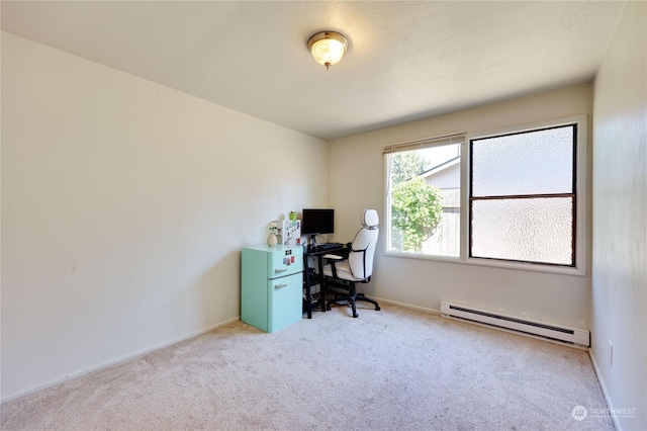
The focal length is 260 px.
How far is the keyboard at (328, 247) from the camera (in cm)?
372.7
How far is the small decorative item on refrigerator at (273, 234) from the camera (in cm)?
316.4
